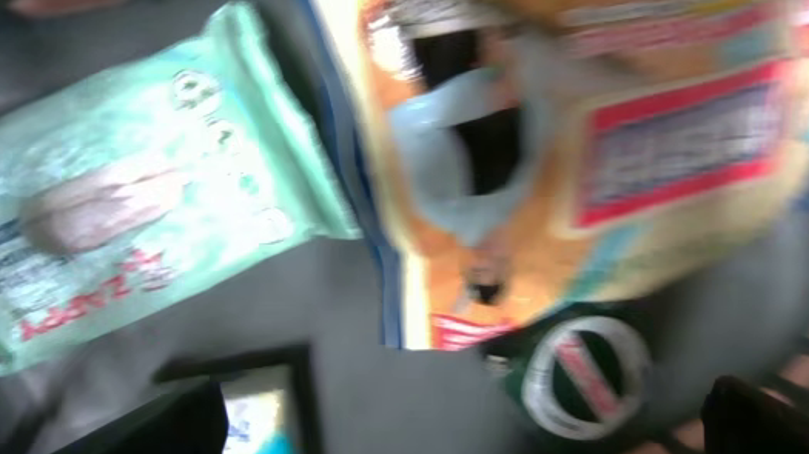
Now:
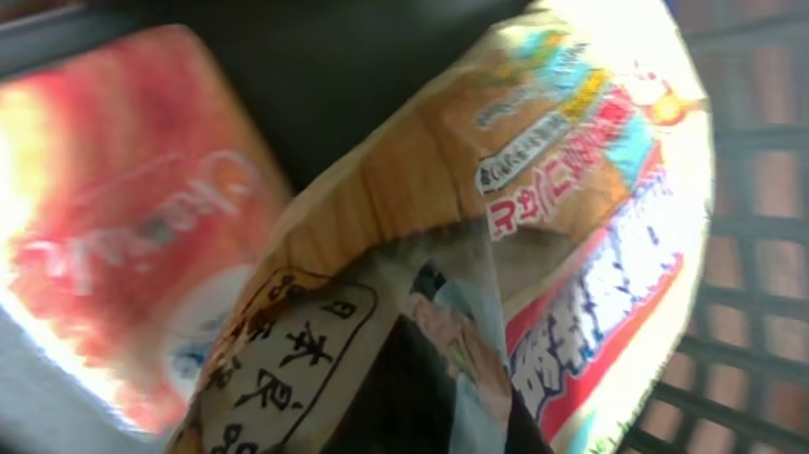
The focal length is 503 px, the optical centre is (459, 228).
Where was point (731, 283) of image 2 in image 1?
out of view
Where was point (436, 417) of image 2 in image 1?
on the gripper
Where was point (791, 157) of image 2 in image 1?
out of view
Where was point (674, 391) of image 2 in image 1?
out of view
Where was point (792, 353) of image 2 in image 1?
out of view
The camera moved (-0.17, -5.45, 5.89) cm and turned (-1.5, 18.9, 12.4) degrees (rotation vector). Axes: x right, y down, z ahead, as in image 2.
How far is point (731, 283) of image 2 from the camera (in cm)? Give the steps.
Match in image 1: out of view, so can't triangulate
Depth: about 20.2 cm
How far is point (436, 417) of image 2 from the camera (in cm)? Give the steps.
Match in image 1: it moves with the camera, so can't triangulate
Depth: about 6.6 cm
